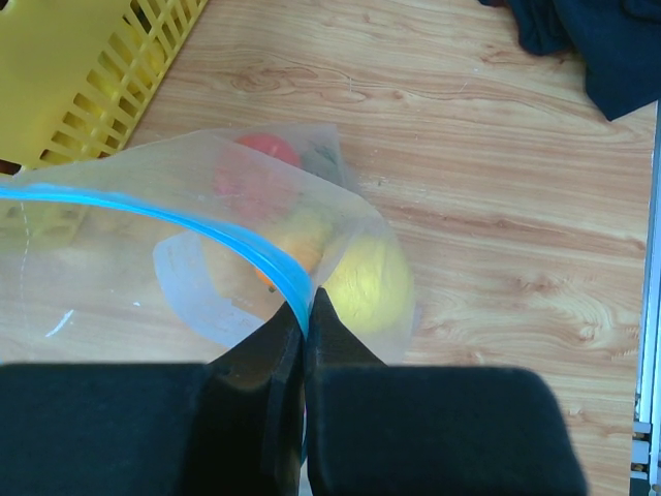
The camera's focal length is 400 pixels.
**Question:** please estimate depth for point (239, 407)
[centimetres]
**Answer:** 4.4 centimetres

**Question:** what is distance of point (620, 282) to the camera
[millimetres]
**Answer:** 390 millimetres

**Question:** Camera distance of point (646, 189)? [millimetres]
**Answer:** 397 millimetres

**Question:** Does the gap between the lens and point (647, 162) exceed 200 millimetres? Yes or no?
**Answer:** Yes

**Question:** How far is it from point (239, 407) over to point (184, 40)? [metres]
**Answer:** 0.428 metres

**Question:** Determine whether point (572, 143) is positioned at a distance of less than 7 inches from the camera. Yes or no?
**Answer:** No

